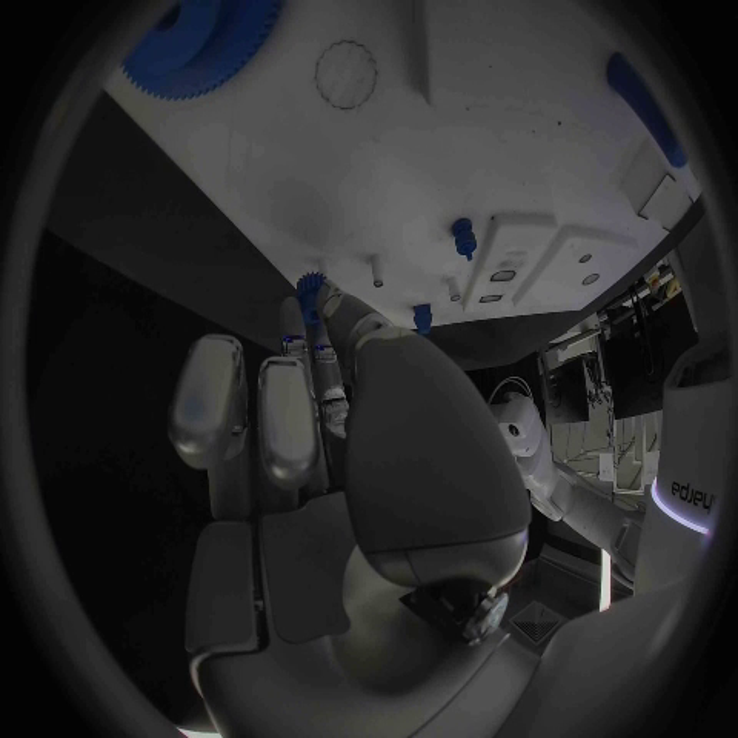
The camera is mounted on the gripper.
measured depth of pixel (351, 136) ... 0.069 m.
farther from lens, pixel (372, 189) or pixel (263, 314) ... Pixel (263, 314).
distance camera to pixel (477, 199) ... 0.097 m.
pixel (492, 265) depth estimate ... 0.139 m.
